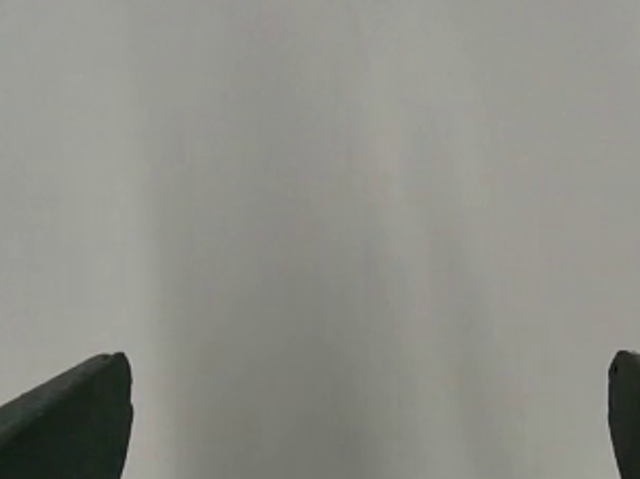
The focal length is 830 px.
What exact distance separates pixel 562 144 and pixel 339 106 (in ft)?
0.40

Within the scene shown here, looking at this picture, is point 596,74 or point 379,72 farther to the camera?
point 379,72

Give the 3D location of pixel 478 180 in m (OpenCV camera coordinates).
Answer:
(0.081, -0.030, 0.419)

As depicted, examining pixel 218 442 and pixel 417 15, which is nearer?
pixel 218 442

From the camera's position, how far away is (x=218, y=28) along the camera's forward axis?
1.601 feet

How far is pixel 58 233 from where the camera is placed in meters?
0.47

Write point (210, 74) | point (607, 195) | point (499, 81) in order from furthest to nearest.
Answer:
point (210, 74), point (499, 81), point (607, 195)

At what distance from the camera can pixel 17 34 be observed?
1.714 ft

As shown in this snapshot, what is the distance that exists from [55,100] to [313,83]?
0.16m

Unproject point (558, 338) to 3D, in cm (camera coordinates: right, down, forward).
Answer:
(11.3, 4.7, 38.4)

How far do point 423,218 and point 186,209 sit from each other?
129 mm

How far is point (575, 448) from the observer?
0.37 meters

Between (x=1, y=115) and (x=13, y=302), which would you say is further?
(x=1, y=115)

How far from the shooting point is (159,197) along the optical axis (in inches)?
18.17

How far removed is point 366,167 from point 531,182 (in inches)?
3.37

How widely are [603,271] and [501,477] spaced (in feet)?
0.36

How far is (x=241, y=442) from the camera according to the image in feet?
1.33

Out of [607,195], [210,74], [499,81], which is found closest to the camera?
[607,195]

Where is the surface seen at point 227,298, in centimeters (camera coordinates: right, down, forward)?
(-4.8, 3.1, 43.2)

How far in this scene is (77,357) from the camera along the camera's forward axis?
0.44 m

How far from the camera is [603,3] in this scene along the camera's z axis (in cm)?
43.4

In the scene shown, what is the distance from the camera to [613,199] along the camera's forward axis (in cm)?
39.8

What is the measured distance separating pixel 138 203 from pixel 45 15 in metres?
0.15
